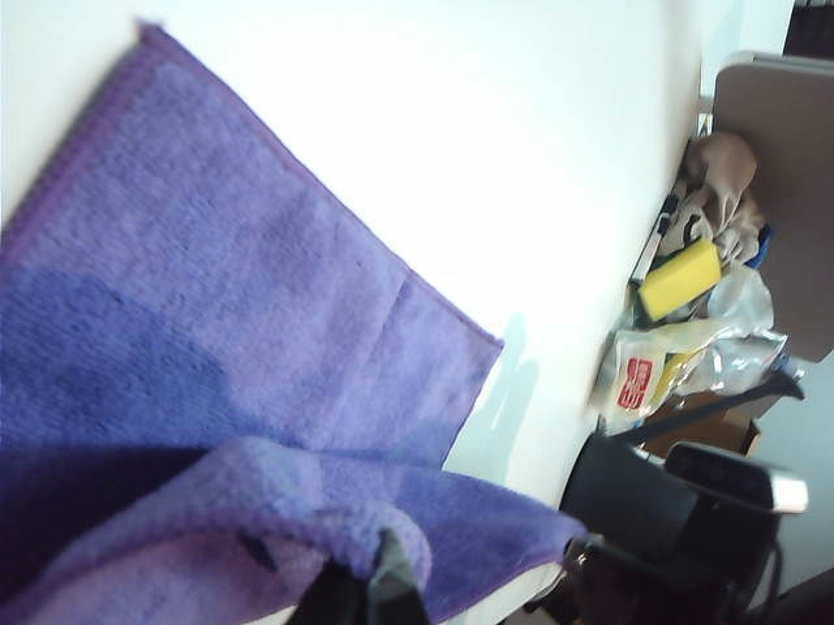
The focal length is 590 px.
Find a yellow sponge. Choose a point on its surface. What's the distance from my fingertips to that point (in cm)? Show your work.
Where the fingertips would meet: at (370, 551), depth ~ 9.5 cm
Yellow sponge: at (691, 274), depth ~ 76.4 cm
Forward = object depth - fingertip depth = 76.4 - 9.5 = 66.9 cm
Right of the fingertips ~ 34.8 cm
Down from the fingertips ~ -9.0 cm
Straight-line distance = sqrt(forward**2 + right**2 + down**2) = sqrt(66.9**2 + 34.8**2 + (-9.0)**2) = 75.9 cm
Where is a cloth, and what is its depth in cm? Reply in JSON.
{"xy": [198, 300], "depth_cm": 16.7}
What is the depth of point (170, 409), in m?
0.17
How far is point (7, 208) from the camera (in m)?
0.12
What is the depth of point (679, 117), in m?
0.70
